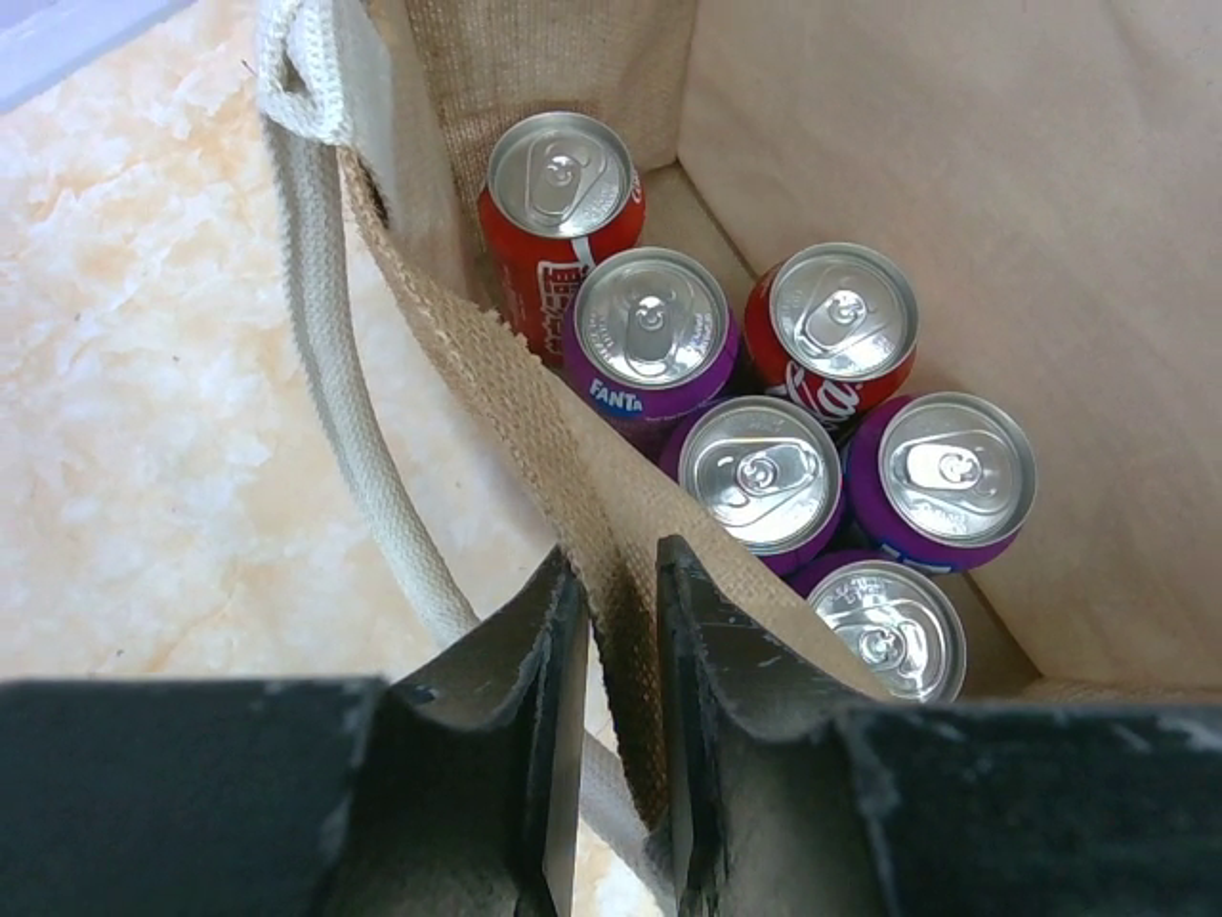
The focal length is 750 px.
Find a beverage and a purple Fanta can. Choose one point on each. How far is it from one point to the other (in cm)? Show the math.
Beverage: at (940, 467), depth ≈ 25.0 cm
Purple Fanta can: at (652, 333), depth ≈ 26.0 cm
Gap in the image plane ≈ 10.7 cm
Depth gap = 26.0 − 25.0 = 1.0 cm
Distance = √(gap in the image plane² + depth gap²) = √(10.7² + 1.0²) = 10.7 cm
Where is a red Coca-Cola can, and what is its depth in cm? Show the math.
Pixel: (562, 201)
Edges: (504, 291), (607, 126)
Span in pixels = √((607 − 504)² + (291 − 126)²) = 195 px
Physical span ≈ 7.4 cm
Distance = focal length × physical span / span in pixels = 750 × 7.4 / 195 = 28.5 cm
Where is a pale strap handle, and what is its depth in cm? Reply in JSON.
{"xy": [312, 39], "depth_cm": 12.4}
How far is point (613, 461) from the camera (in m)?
0.152
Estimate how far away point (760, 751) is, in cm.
4.6
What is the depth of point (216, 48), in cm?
42.5
